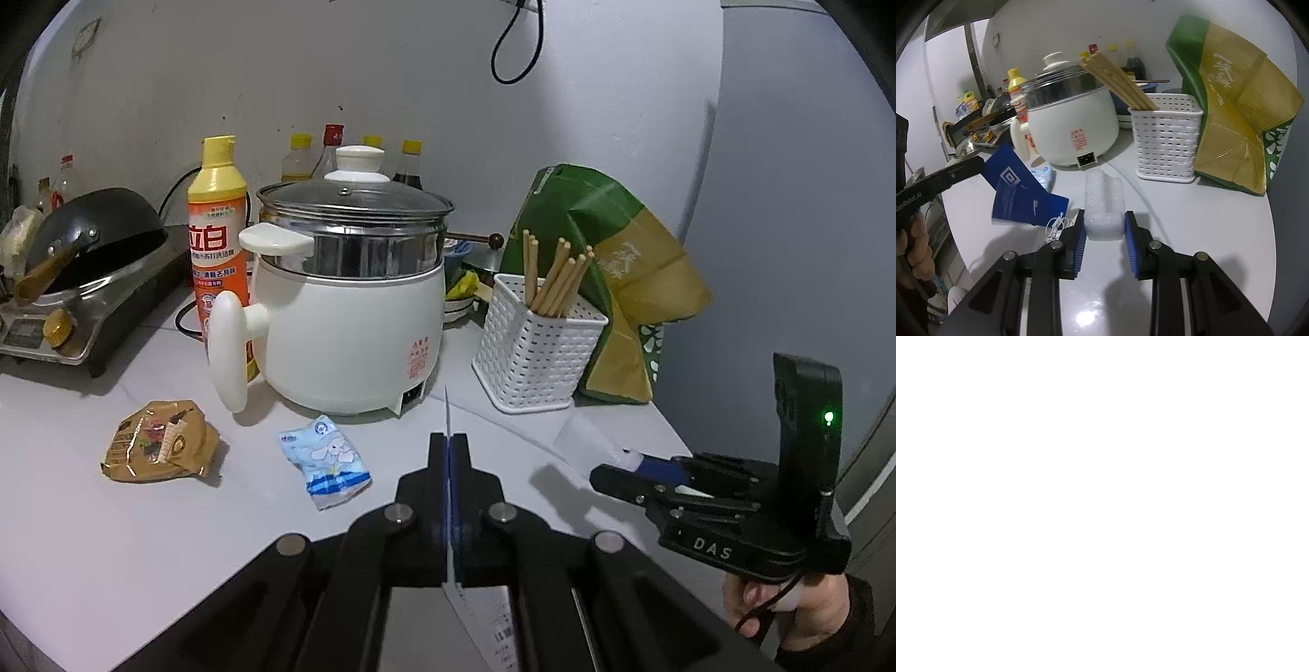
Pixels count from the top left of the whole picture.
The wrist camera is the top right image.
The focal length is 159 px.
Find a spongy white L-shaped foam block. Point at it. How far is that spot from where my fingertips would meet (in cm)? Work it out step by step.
Where the fingertips would meet: pixel (1106, 216), depth ≈ 12.9 cm
Spongy white L-shaped foam block: pixel (1104, 207), depth ≈ 11.2 cm
Forward = object depth - fingertip depth = 11.2 - 12.9 = -1.7 cm
Right of the fingertips ≈ -0.2 cm
Down from the fingertips ≈ -1.2 cm
Total distance = √(forward² + right² + down²) = √((-1.7)² + (-0.2)² + (-1.2)²) = 2.1 cm
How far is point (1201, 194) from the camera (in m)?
0.203
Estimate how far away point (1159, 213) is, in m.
0.198
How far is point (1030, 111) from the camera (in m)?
0.245
